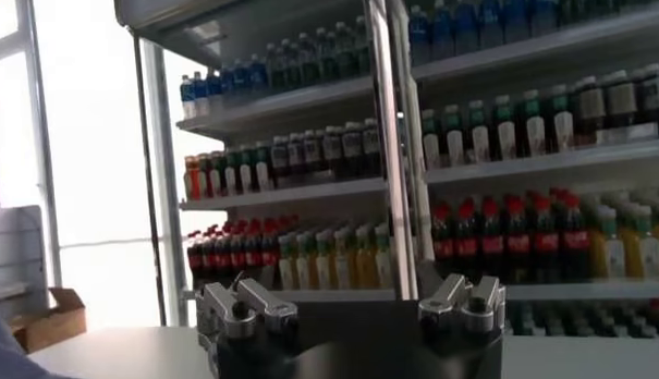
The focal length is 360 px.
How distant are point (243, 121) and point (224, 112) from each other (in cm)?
9.7

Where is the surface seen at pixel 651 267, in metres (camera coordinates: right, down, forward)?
(0.816, 0.197, 0.884)

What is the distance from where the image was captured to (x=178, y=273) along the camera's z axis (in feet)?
7.50

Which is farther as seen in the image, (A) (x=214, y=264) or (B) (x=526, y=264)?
(A) (x=214, y=264)

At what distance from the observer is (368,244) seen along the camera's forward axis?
3.925ft

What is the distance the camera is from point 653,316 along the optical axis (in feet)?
3.21

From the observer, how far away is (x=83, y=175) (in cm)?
272.3

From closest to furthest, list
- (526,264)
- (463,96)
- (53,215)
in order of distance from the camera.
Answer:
1. (526,264)
2. (463,96)
3. (53,215)

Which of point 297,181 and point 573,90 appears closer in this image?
point 573,90

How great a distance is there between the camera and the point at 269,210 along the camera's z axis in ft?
5.57

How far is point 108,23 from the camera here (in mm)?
2586

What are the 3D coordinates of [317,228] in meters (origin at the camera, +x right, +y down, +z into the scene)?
(-0.046, 0.150, 1.406)

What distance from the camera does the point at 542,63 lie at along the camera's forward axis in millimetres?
1115

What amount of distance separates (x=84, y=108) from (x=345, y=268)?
2543mm

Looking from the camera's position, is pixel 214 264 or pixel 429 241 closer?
pixel 429 241

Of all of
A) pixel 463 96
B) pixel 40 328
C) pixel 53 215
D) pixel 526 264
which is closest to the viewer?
pixel 526 264

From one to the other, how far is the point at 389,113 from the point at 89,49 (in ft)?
8.68

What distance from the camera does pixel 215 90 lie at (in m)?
1.50

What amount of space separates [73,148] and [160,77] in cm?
109.8

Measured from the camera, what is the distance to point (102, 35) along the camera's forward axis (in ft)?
8.56

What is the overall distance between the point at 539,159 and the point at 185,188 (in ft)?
4.25

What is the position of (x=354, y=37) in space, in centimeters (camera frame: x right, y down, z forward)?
(8.9, -53.4, 126.9)

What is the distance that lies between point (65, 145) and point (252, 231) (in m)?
2.27
